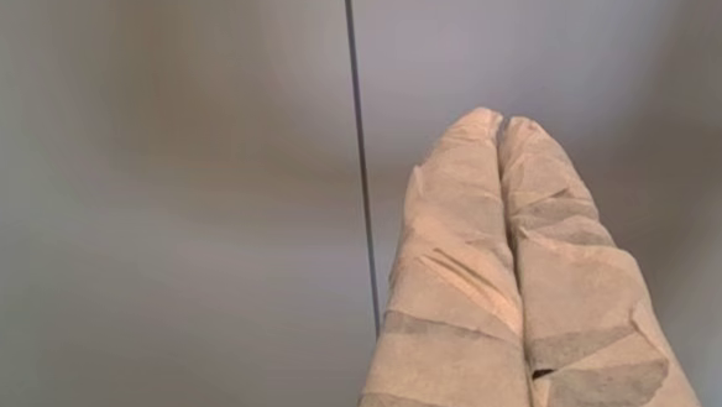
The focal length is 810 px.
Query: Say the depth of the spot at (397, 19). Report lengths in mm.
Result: Approximately 524 mm
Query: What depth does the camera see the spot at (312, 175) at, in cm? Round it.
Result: Approximately 63 cm
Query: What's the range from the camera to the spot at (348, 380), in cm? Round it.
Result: Approximately 84 cm
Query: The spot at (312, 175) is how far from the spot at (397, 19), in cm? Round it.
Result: Approximately 15 cm
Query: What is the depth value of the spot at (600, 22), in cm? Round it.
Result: Approximately 53 cm
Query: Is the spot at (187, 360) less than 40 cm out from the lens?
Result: No
